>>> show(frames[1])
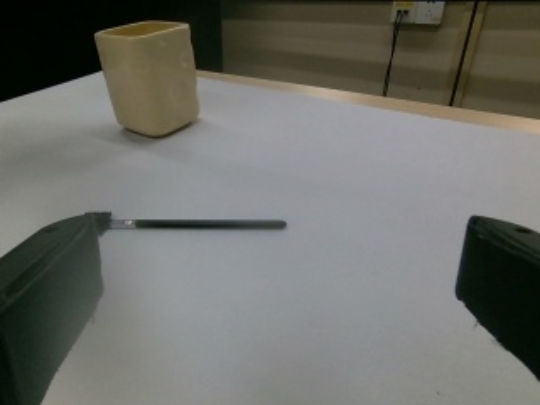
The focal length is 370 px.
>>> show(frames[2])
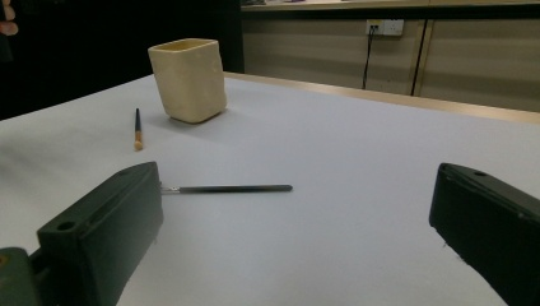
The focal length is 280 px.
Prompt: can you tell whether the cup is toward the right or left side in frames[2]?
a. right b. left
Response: b.

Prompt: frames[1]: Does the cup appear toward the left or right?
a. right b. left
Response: b.

